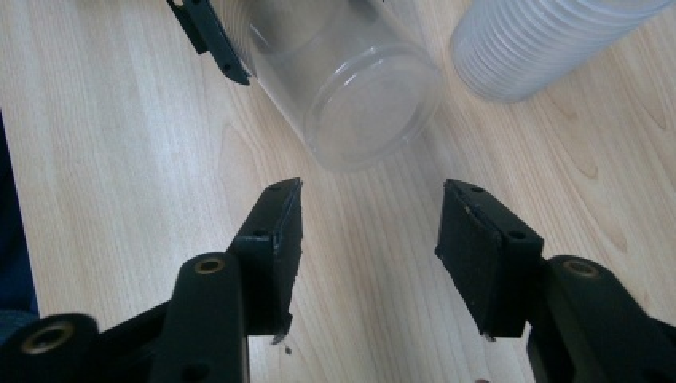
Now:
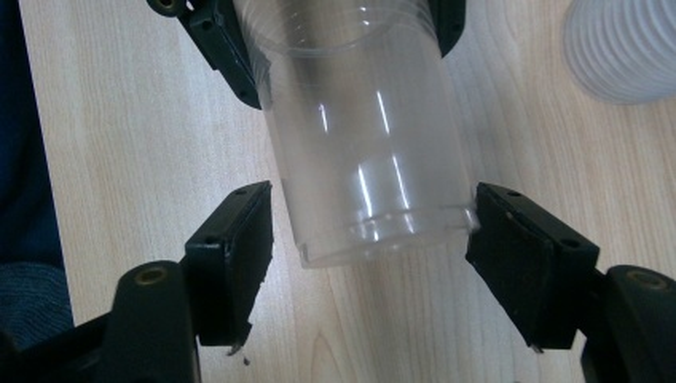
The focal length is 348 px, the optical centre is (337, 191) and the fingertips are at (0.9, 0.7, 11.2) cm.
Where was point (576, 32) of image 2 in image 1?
[469, 44]
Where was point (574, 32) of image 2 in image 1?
[466, 45]
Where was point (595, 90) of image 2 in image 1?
[487, 92]
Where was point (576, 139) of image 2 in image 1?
[476, 133]
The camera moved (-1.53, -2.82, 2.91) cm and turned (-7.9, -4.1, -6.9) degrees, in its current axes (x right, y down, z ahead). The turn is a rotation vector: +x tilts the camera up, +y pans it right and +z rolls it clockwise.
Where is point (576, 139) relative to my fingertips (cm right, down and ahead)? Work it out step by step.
Same point in image 1: (476, 133)
Lens distortion: small
Without the rotation = (476, 133) rotated by (7.9, 4.1, 6.9) degrees = (520, 100)
Disparity in x = 520 − 576 = -56 px
Pixels from centre = 520 − 337 = 183 px
Depth = (focal length × move right − pixels from centre × move ahead) / disparity = (348 × (-1.53) − 183 × 2.91) / (-56) = (-532.44 − 532.53) / (-56) = -1064.97 / (-56) = 19.0 cm
Right of the camera = (x − centre x) × depth / focal length = (576 − 337) × 19.0 / 348 = 13.0 cm
Down from the camera = (y − centre y) × depth / focal length = (139 − 191) × 19.0 / 348 = -2.8 cm
Offset = (right, down, depth) − fingertips = (13.0, -2.8, 19.0) − (0.9, 0.7, 11.2) = (12.1, -3.5, 7.8) cm
Would closing now pinch that exact spot? no
